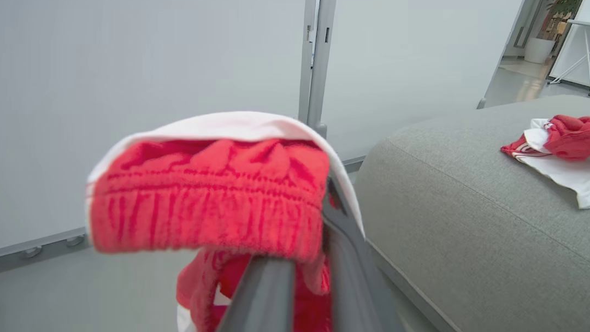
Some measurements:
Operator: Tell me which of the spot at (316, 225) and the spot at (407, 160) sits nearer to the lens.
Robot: The spot at (316, 225), I think.
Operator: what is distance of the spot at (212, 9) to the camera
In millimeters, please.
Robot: I'd estimate 520 mm.
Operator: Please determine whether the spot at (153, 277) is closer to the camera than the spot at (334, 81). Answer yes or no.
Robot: yes
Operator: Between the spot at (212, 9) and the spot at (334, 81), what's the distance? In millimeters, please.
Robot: Best guess: 364 mm.
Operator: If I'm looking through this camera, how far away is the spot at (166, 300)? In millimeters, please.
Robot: Close to 554 mm.
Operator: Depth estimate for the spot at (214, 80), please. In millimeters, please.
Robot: It's 589 mm away.
